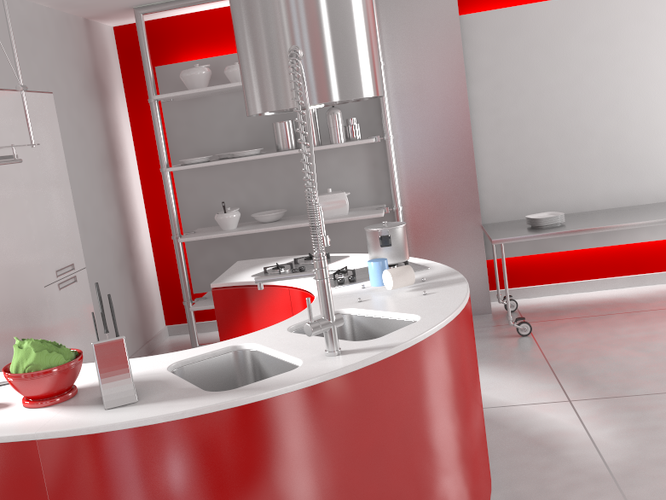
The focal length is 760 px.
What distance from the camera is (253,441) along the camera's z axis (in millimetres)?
2015

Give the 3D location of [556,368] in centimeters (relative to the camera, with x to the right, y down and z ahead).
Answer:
(129, 68, 444)

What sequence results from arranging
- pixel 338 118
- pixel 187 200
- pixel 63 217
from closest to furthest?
1. pixel 63 217
2. pixel 338 118
3. pixel 187 200

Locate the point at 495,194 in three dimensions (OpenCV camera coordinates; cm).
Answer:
(121, -41, 568)

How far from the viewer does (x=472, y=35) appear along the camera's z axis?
5.50 meters

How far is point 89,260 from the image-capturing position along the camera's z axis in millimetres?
5086

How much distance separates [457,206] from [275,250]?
4.71ft

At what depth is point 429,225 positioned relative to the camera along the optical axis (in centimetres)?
569

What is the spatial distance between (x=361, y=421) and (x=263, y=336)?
55 cm

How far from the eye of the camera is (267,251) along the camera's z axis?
5.92m

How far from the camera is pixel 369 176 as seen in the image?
18.8 feet

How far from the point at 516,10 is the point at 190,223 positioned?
114 inches

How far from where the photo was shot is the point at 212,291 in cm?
369

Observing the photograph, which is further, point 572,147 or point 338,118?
point 572,147

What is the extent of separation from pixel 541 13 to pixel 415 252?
1.93m

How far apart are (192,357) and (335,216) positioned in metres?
3.05

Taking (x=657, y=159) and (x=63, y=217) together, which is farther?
(x=657, y=159)

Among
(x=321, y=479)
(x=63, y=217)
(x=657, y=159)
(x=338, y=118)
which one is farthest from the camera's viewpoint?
(x=657, y=159)

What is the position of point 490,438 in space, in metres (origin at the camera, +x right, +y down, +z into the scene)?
(0.74, 0.89, 3.62)

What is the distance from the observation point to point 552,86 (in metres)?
5.51

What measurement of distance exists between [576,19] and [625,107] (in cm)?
71

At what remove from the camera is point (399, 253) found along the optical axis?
3.33 meters

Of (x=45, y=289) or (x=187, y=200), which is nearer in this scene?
(x=45, y=289)
